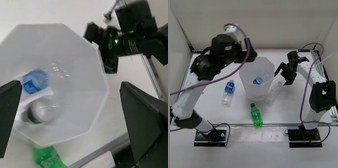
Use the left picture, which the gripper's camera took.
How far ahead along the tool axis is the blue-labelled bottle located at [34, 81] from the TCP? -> 17.9 centimetres.
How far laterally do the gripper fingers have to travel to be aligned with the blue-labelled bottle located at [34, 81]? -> 10.3 centimetres to the left.
